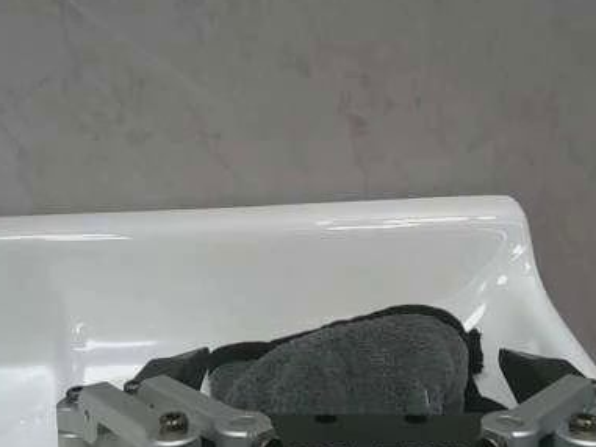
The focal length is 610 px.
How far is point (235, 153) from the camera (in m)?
0.29
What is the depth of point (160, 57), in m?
0.27
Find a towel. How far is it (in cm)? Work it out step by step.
Position in the image: (357, 361)
Endpoints: (227, 364), (470, 364)
Apparent size = 470 - 227 = 243 px
Real size ~ 9.7 cm
Depth = focal length * real size / apparent size = 610 * 9.7 / 243 = 24.3 cm
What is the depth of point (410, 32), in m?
0.28
